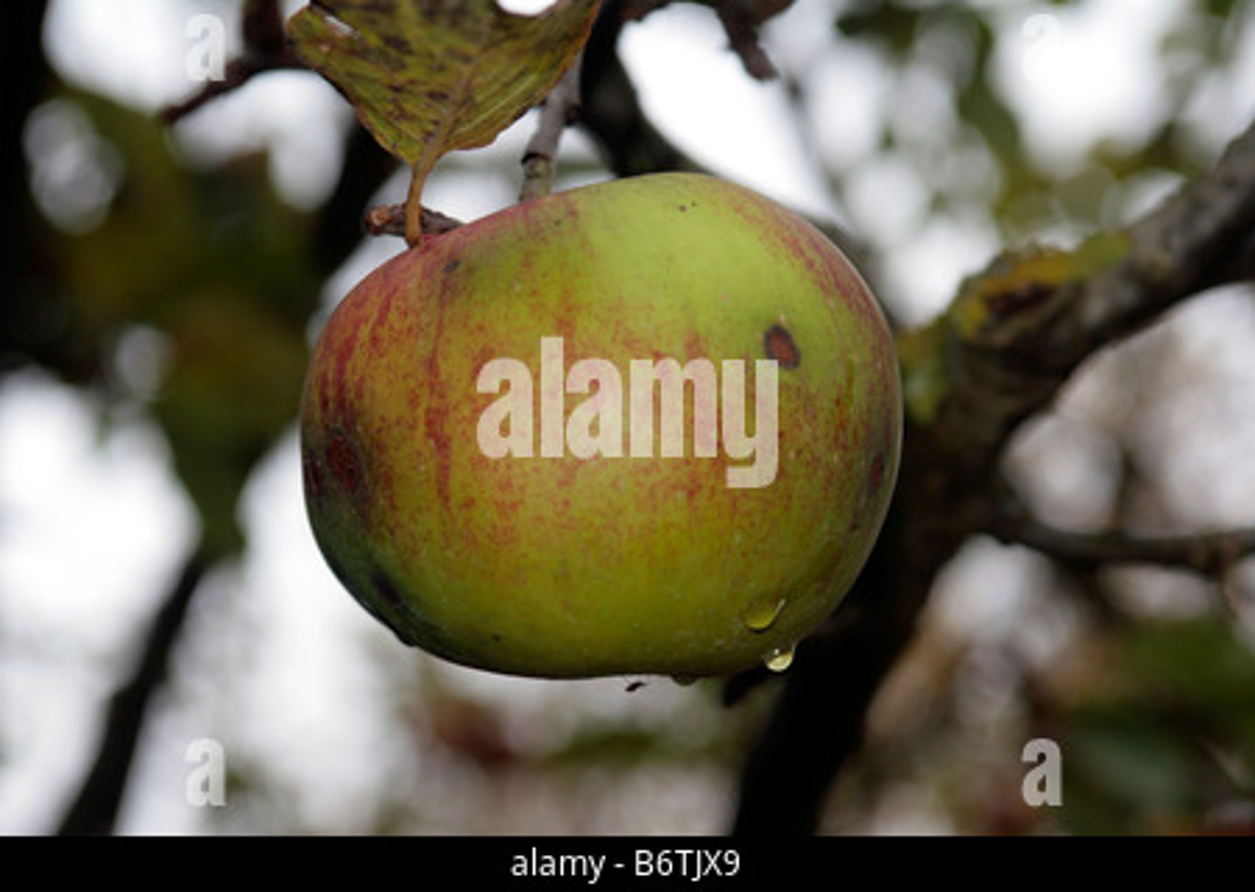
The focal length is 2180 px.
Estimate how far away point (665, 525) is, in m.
0.287
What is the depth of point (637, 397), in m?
0.285
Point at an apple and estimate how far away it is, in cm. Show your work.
Location: (603, 436)
Edge pixels: (308, 475), (899, 391)
Span in the image = sqrt((899 - 308)**2 + (475 - 391)**2) = 597 px
Physical span ~ 8.0 cm
Depth = focal length * physical span / span in the image = 2180 * 8.0 / 597 = 29.2 cm
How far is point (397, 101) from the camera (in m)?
0.301
